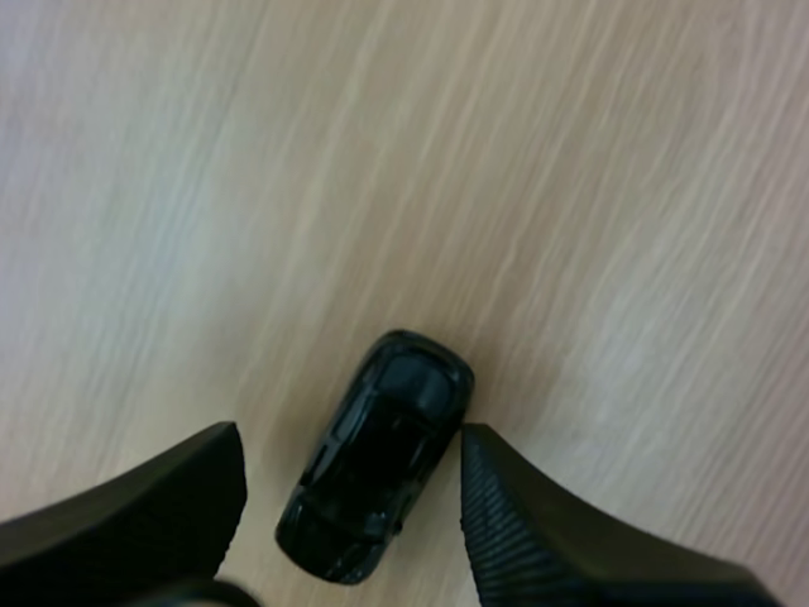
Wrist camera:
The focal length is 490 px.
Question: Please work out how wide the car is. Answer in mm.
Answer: 27 mm

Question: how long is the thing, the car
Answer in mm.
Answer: 66 mm

